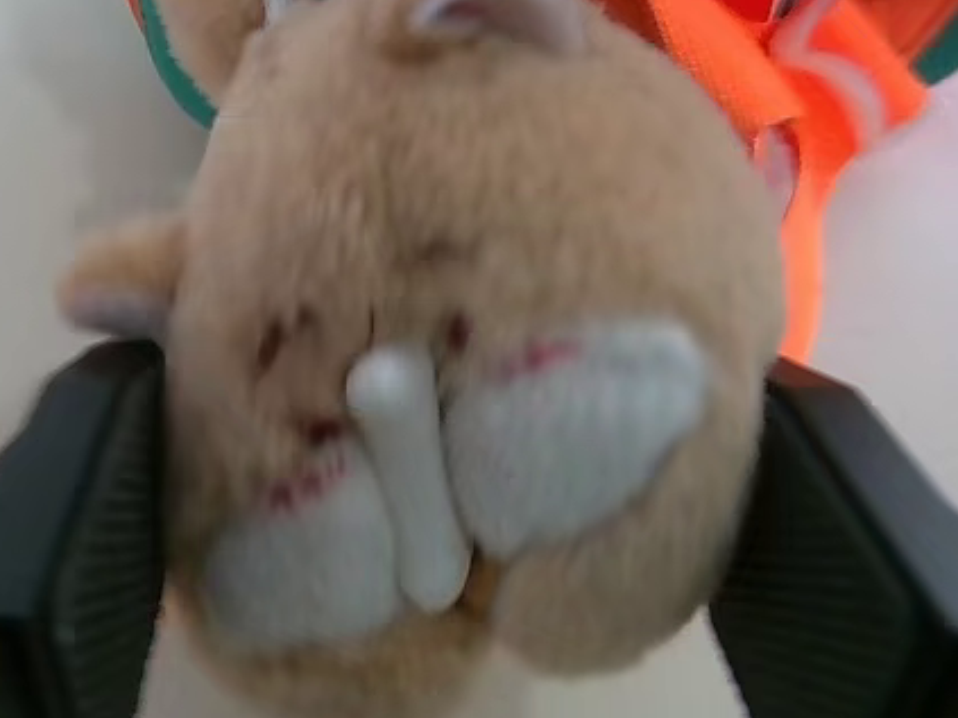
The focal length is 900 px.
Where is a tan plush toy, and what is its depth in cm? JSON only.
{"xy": [458, 291], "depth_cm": 7.6}
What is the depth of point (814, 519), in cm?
6.9
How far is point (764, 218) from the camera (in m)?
0.081
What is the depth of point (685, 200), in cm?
7.6
